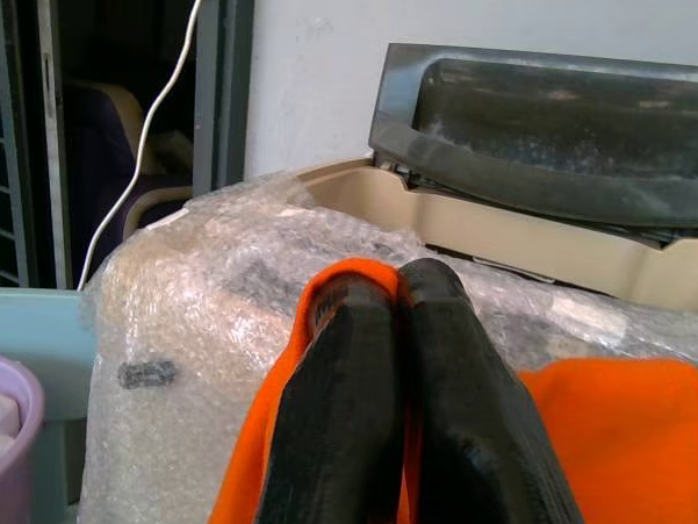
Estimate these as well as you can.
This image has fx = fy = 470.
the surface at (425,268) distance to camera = 9.2 cm.
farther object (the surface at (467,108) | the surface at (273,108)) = The surface at (273,108).
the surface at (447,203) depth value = 57.6 cm.
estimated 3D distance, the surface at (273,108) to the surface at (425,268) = 81.4 cm.
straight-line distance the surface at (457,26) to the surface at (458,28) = 0.4 cm.
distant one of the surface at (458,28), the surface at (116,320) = The surface at (458,28).
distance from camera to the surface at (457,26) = 65.9 cm.
